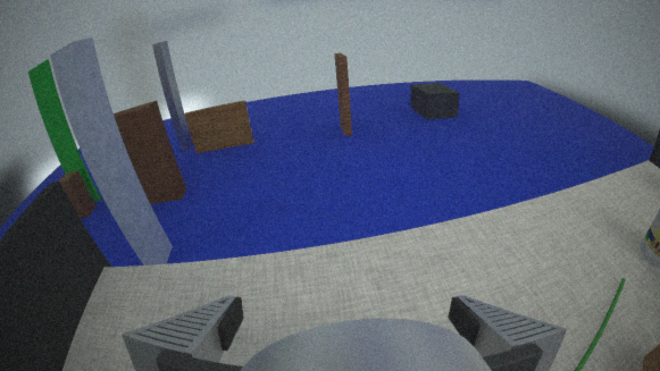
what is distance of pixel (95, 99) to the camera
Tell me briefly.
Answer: From the lens, pixel (95, 99) is about 95.1cm away.
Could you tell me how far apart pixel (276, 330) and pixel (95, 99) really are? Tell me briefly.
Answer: The distance from pixel (276, 330) to pixel (95, 99) is 138.0cm.
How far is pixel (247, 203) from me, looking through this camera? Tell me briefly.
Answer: The camera depth at pixel (247, 203) is 193.2cm.
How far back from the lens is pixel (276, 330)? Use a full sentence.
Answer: From where the picture was taken, pixel (276, 330) is about 20.1cm away.
